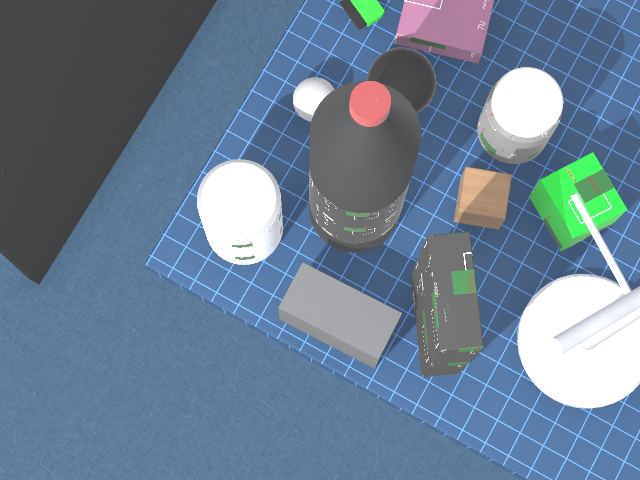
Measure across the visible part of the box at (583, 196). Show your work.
Physical size ≈ 7.5 cm
Endpoints: (544, 220), (610, 181)
Apparent size = √((610 − 544)² + (220 − 181)²) = 77 px
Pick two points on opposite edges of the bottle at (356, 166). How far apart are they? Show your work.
Physical size ≈ 8.7 cm
Endpoints: (309, 165), (413, 168)
Apparent size = √((413 − 309)² + (168 − 165)²) = 104 px
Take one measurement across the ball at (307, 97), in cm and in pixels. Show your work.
Physical size ≈ 4.0 cm
Endpoints: (297, 112), (322, 79)
Apparent size = √((322 − 297)² + (112 − 79)²) = 41 px
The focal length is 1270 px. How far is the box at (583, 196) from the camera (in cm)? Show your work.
Distance = focal length × physical size / apparent size = 1270 × 7.5 / 77 = 123.7 cm
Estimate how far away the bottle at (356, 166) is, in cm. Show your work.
Distance = focal length × physical size / apparent size = 1270 × 8.7 / 104 = 106.2 cm
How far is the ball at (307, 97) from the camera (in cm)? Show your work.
Distance = focal length × physical size / apparent size = 1270 × 4.0 / 41 = 123.9 cm
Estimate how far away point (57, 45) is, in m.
1.615
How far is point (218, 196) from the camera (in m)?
1.110
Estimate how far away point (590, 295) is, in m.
1.191
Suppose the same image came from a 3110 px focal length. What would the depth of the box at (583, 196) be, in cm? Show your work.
Distance = focal length × physical size / apparent size = 3110 × 7.5 / 77 = 302.9 cm
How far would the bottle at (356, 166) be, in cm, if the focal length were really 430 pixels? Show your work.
Distance = focal length × physical size / apparent size = 430 × 8.7 / 104 = 36.0 cm
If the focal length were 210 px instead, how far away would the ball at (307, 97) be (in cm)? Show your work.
Distance = focal length × physical size / apparent size = 210 × 4.0 / 41 = 20.5 cm
